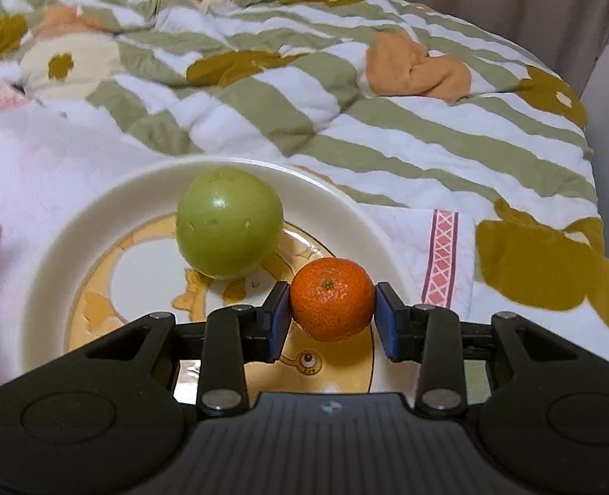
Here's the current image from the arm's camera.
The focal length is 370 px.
closer: the spot at pixel (509, 110) or the spot at pixel (409, 279): the spot at pixel (409, 279)
nearer to lens (the spot at pixel (221, 231) / the spot at pixel (197, 75)): the spot at pixel (221, 231)
point-to-point distance the spot at pixel (77, 43)–the spot at pixel (197, 75): 32.9 centimetres
lens-to-spot at pixel (88, 241) distance: 19.2 centimetres
depth to the spot at pixel (77, 43): 60.9 centimetres
the spot at pixel (492, 166) distance to camera: 53.9 centimetres
true distance the spot at pixel (221, 231) to the spot at pixel (409, 279): 9.3 centimetres
